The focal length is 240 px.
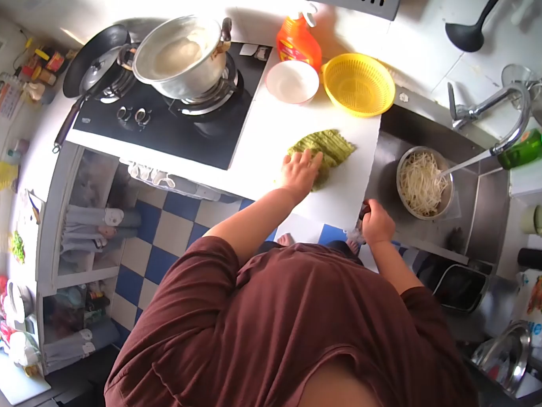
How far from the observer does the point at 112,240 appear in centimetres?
134.4

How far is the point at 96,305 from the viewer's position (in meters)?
1.24

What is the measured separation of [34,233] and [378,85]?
55.79 inches

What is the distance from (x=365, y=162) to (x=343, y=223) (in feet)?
0.55

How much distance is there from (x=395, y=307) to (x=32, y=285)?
1335 mm

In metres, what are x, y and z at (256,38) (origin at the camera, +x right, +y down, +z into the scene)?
(-0.033, -0.513, 0.633)

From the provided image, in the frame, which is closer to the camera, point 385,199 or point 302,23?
point 302,23

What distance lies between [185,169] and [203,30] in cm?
40.2

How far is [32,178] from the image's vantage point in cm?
72.2

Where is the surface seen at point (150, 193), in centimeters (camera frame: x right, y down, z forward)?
(-76.7, -6.6, 143.0)

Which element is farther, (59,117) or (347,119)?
(59,117)

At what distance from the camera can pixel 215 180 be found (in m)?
0.64

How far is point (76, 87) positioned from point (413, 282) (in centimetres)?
115.9

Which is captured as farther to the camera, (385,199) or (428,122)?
(385,199)

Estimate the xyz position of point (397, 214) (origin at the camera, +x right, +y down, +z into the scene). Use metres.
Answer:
(0.466, 0.038, 0.805)

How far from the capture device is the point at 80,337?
0.95 m

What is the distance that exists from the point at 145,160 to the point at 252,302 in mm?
650

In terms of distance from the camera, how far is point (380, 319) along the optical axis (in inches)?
9.00

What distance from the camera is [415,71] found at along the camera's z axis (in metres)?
0.54

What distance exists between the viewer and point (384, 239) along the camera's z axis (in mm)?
519

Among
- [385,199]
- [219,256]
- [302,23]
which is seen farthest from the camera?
[385,199]

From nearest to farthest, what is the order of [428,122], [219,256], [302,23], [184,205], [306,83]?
1. [219,256]
2. [302,23]
3. [306,83]
4. [428,122]
5. [184,205]

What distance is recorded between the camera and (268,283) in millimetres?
274
